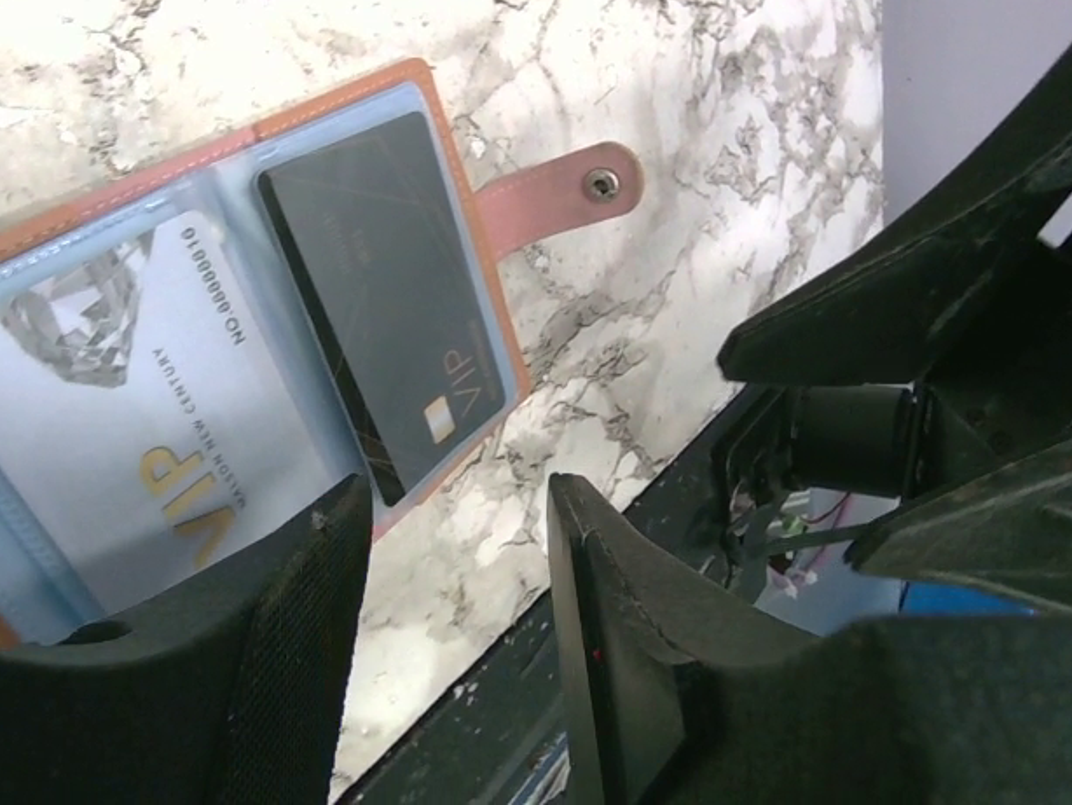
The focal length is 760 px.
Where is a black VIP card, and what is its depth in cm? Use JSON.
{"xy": [388, 299], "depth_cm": 18.4}
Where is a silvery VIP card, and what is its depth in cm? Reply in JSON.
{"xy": [116, 423], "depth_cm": 13.6}
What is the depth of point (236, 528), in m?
0.158
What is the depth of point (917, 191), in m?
0.602
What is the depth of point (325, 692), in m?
0.105
